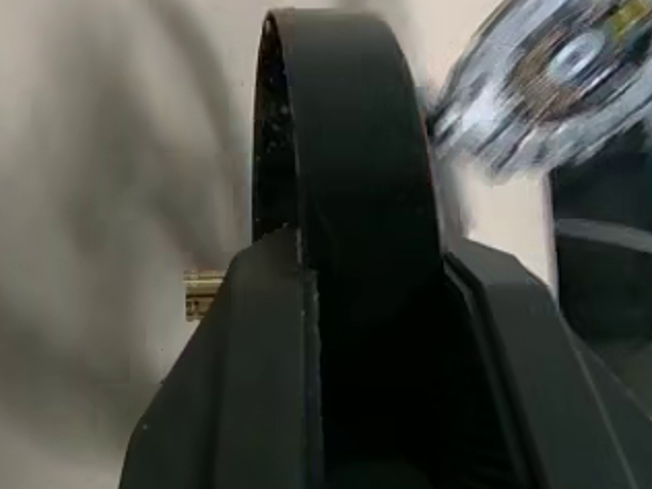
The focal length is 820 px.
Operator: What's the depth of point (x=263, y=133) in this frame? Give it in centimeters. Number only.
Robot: 15.0
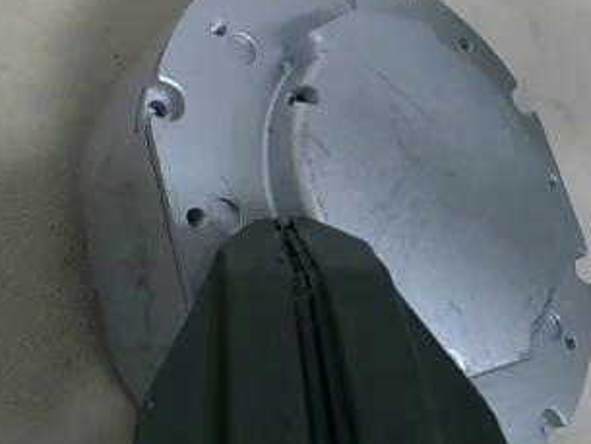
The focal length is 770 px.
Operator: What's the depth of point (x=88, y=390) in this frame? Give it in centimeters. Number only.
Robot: 11.8
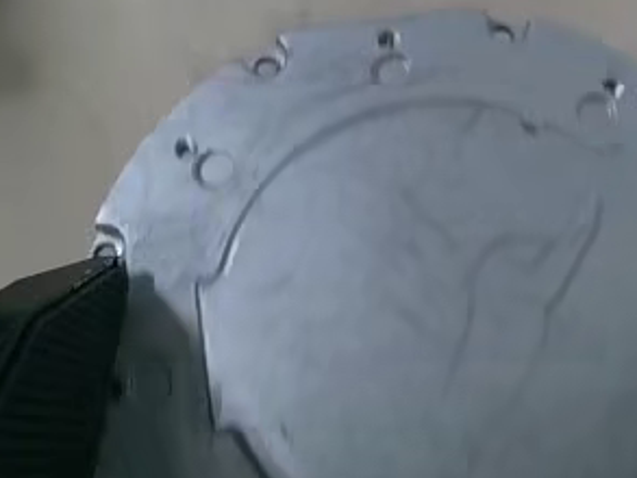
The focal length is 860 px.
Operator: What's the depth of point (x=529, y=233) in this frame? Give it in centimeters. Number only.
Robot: 10.0
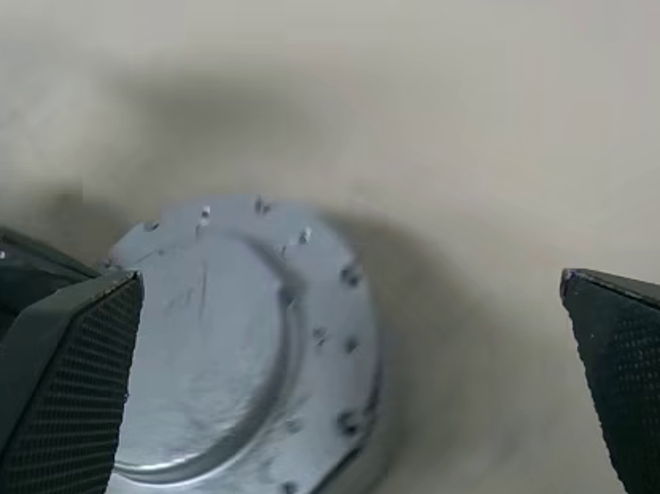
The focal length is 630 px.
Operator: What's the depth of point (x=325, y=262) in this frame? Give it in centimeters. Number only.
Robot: 14.5
